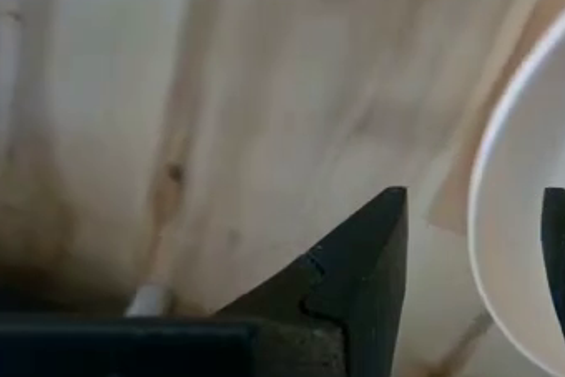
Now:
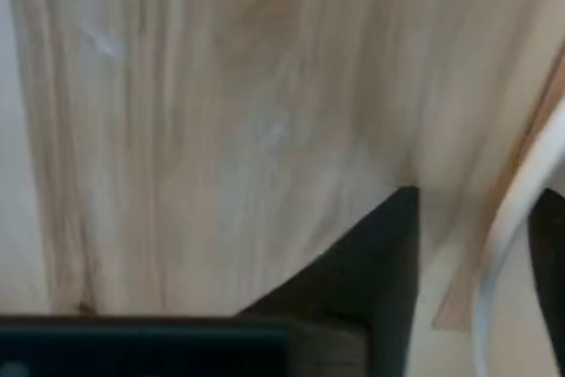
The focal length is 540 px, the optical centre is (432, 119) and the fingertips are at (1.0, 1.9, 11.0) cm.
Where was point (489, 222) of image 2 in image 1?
[482, 129]
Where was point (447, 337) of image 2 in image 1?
[444, 236]
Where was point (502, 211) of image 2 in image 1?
[492, 121]
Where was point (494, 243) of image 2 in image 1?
[485, 142]
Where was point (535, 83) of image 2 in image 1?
[514, 37]
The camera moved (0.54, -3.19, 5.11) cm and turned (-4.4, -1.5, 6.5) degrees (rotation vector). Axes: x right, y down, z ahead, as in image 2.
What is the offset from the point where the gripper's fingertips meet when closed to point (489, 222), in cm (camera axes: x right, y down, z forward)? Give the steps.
Same point in image 1: (482, 129)
Lens distortion: small
Corrected for the turn = (482, 129) rotated by (4.4, 1.5, -6.5) degrees = (495, 81)
Shift in y = 81 - 222 = -141 px
Pixels from centre = 81 - 119 = -38 px
Depth = (focal length * move down - pixels from centre * move ahead) / shift = (540 * (-3.19) - (-38) * 5.11) / (-141) = (-1722.6 - (-194.18)) / (-141) = -1528.42 / (-141) = 10.8 cm
Right of the camera = (x - centre x) * depth / focal length = (489 - 432) * 10.8 / 540 = 1.1 cm
Down from the camera = (y - centre y) * depth / focal length = (222 - 119) * 10.8 / 540 = 2.1 cm
From the fingertips = (right, down, depth) - fingertips = (1.1, 2.1, 10.8) - (1.0, 1.9, 11.0) = (0.1, 0.2, -0.2) cm
Between the fingers? yes
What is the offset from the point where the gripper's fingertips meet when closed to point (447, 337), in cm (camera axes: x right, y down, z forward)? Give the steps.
Same point in image 1: (444, 236)
Lens distortion: small
Corrected for the turn = (444, 236) rotated by (4.4, 1.5, -6.5) degrees = (469, 191)
Shift in y = 191 - 337 = -146 px
Pixels from centre = 191 - 119 = 72 px
Depth = (focal length * move down - pixels from centre * move ahead) / shift = (540 * (-3.19) - 72 * 5.11) / (-146) = (-1722.6 - 367.92) / (-146) = -2090.52 / (-146) = 14.3 cm
Right of the camera = (x - centre x) * depth / focal length = (447 - 432) * 14.3 / 540 = 0.4 cm
Down from the camera = (y - centre y) * depth / focal length = (337 - 119) * 14.3 / 540 = 5.8 cm
From the fingertips = (right, down, depth) - fingertips = (0.4, 5.8, 14.3) - (1.0, 1.9, 11.0) = (-0.6, 3.9, 3.3) cm
Between the fingers? no
